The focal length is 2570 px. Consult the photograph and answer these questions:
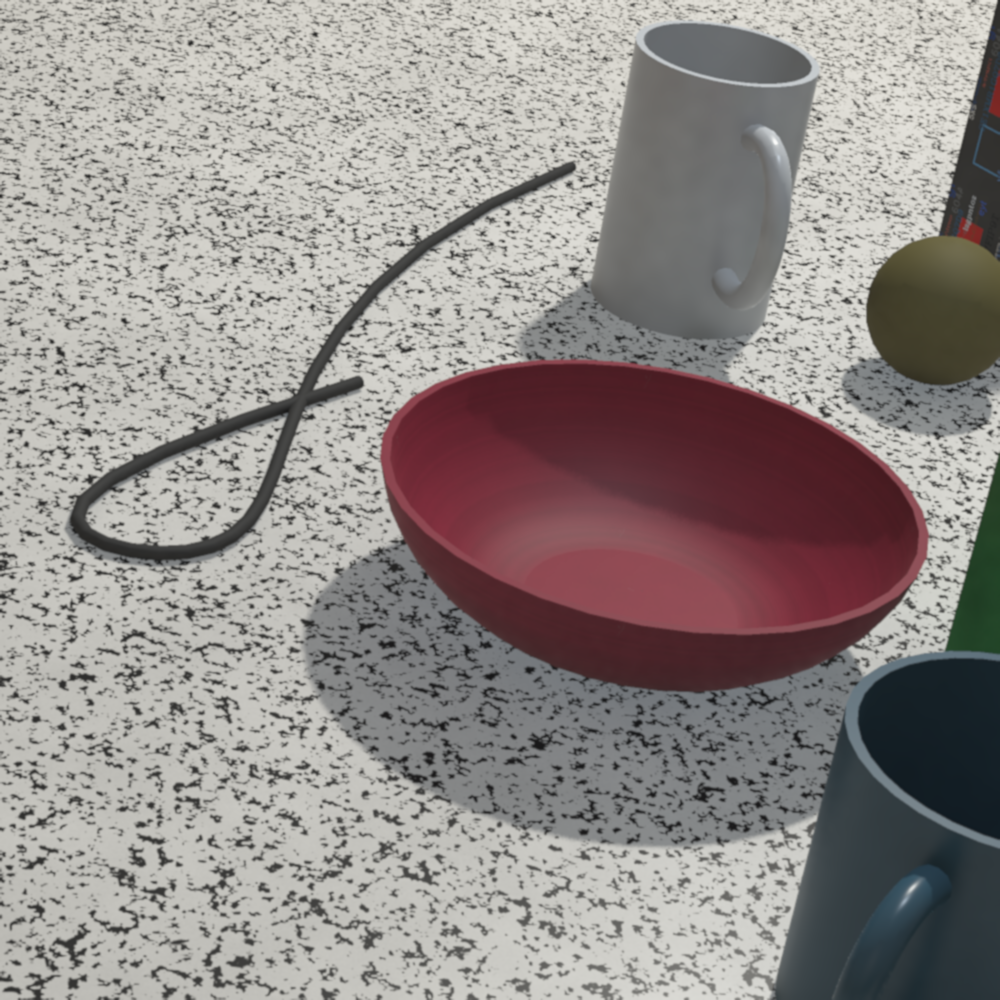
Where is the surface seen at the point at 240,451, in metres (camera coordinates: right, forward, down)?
(-0.086, 0.857, -0.016)

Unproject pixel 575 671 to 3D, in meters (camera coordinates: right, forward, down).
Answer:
(0.022, 0.740, 0.049)

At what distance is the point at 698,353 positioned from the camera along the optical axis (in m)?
0.980

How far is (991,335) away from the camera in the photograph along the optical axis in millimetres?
957

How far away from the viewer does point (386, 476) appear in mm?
758

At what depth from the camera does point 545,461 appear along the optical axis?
84.2 cm

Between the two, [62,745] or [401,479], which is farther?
[401,479]

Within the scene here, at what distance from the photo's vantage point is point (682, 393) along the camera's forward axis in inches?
33.50

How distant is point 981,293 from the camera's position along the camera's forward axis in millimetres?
953

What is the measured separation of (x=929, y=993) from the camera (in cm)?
59.5

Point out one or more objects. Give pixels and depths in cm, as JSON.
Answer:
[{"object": "bowl", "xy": [649, 521], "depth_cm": 84.1}]

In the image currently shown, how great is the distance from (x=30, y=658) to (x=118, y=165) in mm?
374

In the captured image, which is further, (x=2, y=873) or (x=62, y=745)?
(x=62, y=745)

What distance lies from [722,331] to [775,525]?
0.177 m

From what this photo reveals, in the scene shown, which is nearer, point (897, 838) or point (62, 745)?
point (897, 838)

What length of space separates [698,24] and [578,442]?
23.1 cm

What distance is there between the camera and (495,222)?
106.4cm
